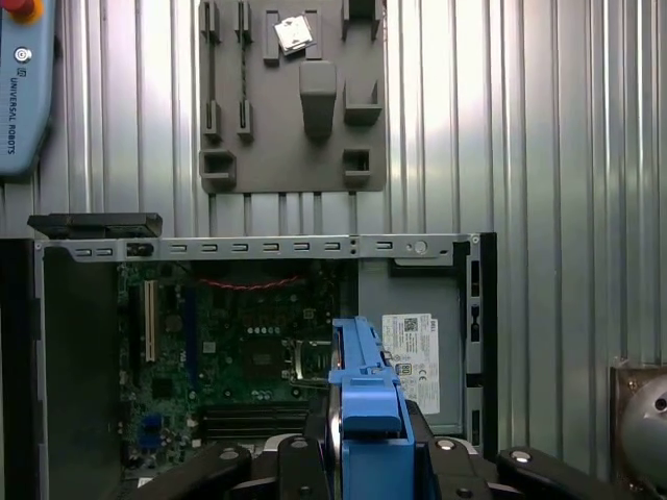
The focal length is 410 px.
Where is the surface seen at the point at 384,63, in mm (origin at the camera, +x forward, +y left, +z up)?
(471, -58, 221)

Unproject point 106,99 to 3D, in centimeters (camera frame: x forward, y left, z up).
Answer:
(46.4, 25.8, 17.8)

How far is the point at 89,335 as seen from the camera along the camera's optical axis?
38.3cm

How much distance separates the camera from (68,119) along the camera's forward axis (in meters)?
0.463

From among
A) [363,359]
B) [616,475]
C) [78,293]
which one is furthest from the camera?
[616,475]

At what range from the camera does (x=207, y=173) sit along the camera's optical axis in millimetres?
432

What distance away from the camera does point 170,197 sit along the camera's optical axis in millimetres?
467

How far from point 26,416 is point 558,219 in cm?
54.2

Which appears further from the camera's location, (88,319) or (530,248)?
(530,248)

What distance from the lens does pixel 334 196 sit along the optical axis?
1.540 feet

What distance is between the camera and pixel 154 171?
0.466 m

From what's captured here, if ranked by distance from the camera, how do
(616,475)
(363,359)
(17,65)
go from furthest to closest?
1. (616,475)
2. (17,65)
3. (363,359)

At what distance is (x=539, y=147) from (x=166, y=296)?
17.95 inches

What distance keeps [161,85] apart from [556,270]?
50.3 centimetres

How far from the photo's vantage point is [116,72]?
0.464 metres

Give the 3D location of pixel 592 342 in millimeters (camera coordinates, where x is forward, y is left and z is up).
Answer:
(480, -305, -102)

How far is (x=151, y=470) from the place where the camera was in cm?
45.3

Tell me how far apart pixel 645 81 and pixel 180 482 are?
0.615 meters

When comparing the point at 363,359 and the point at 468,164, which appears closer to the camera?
the point at 363,359

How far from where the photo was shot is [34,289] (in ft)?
0.977

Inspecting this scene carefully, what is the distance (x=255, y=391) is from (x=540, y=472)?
39.1 cm

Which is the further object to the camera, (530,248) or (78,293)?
(530,248)

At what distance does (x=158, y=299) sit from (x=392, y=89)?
0.352m
